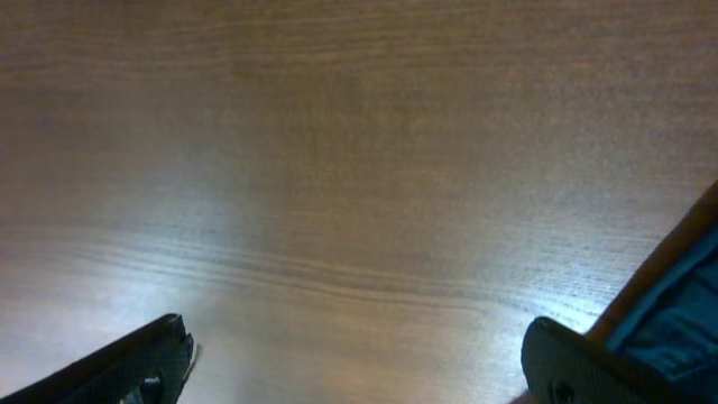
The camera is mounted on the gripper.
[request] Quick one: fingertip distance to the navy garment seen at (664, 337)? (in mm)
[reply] 232 millimetres
